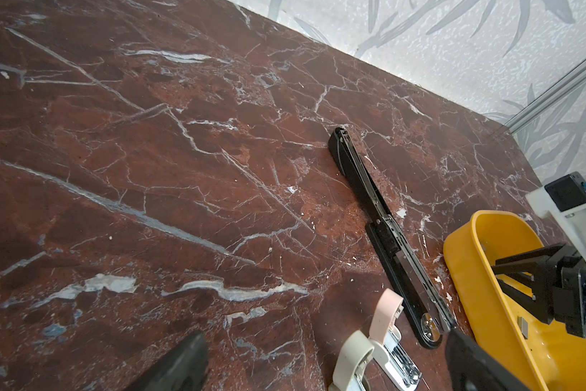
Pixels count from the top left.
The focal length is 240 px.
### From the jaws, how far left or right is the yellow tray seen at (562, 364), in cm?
33.4 centimetres to the right, approximately.

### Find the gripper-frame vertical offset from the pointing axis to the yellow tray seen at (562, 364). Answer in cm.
Move 25.0 centimetres down.

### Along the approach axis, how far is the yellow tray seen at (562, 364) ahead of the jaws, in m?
Still 0.144 metres.

